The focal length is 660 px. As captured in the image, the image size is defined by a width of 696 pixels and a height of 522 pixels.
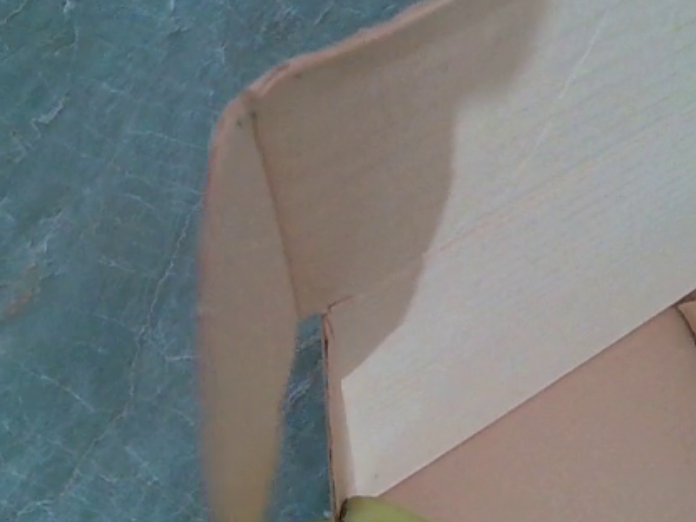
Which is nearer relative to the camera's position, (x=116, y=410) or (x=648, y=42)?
(x=648, y=42)

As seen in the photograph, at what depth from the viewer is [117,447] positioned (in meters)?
0.217

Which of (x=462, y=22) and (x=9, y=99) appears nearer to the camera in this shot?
(x=462, y=22)

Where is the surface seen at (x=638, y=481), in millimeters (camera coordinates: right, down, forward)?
(99, 75, 222)

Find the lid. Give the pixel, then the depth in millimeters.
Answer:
[609, 143], 104 millimeters

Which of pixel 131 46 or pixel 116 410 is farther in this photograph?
pixel 131 46

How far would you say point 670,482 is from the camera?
0.733 ft

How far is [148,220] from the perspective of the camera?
0.233 meters

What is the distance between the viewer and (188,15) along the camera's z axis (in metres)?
0.251

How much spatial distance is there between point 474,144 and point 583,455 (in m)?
0.173

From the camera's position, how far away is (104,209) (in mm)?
233

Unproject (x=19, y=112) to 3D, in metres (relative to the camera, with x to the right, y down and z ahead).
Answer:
(-0.119, -0.054, 0.237)

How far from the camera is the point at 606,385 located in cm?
22.8

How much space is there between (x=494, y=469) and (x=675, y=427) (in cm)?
6.7

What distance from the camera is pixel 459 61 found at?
0.070 metres

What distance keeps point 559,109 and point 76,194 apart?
19.1cm

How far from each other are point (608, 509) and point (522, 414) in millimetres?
43

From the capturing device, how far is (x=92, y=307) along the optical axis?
22.6 cm
